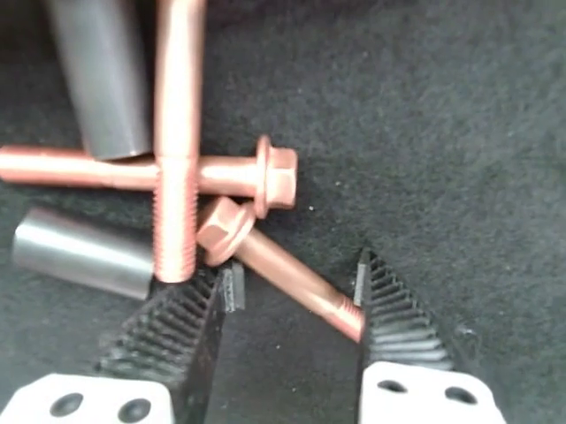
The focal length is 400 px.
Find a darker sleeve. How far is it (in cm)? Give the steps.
Pixel: (103, 79)
Edge pixels: (66, 84), (146, 64)
Size in the image = √((146 - 66)² + (84 - 64)²) = 82 px
Actual size ≈ 2.0 cm
Distance from the camera = focal length · actual size / size in the image = 400 · 2.0 / 82 = 9.8 cm
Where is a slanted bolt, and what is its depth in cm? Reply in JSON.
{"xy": [284, 270], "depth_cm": 12.5}
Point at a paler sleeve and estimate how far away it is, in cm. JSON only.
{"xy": [80, 251], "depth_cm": 11.7}
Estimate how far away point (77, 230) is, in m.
0.119
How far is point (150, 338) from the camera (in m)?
0.091
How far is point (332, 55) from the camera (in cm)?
10.9
